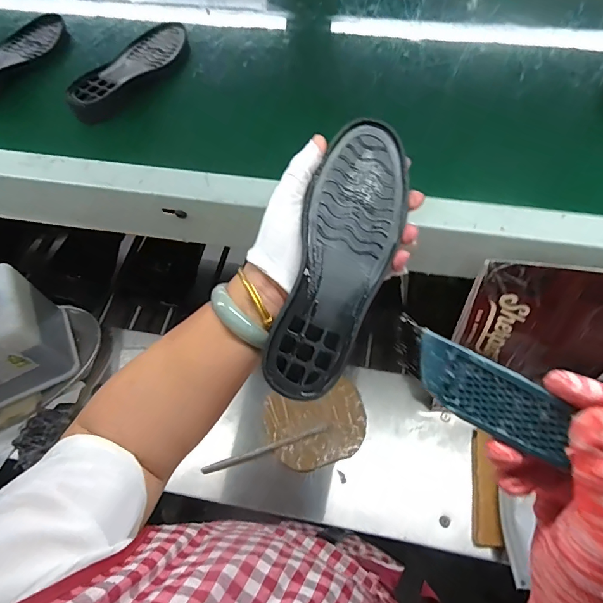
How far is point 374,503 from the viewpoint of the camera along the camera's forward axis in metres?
0.60

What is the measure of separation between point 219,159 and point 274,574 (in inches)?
19.75

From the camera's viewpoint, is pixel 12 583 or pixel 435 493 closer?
pixel 12 583

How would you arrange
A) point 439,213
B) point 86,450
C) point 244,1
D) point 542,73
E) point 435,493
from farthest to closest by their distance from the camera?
point 244,1
point 435,493
point 542,73
point 439,213
point 86,450

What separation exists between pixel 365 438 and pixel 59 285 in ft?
2.08

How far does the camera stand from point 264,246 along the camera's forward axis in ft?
1.04

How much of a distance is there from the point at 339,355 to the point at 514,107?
42.3 centimetres

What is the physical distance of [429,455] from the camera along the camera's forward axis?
0.62 metres

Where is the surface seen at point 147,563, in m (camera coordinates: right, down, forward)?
(-0.093, 0.159, 0.250)

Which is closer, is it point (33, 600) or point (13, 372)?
point (33, 600)

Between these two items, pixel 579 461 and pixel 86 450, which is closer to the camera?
pixel 579 461

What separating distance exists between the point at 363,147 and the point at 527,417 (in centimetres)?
21.9

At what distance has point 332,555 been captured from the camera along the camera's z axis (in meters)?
0.37

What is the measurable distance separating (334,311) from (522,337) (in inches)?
10.77

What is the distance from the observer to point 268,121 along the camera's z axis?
56.9 centimetres

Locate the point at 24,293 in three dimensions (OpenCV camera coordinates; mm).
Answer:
(-401, -11, 596)

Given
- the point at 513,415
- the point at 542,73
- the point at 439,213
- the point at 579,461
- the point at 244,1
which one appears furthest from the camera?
the point at 244,1

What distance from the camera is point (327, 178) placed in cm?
31.8

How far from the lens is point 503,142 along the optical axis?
53.2cm

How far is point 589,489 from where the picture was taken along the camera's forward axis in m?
0.19

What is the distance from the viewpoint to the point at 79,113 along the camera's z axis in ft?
1.64

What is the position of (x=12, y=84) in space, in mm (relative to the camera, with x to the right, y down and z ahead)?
(-383, -288, 546)

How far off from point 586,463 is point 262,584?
0.655 ft
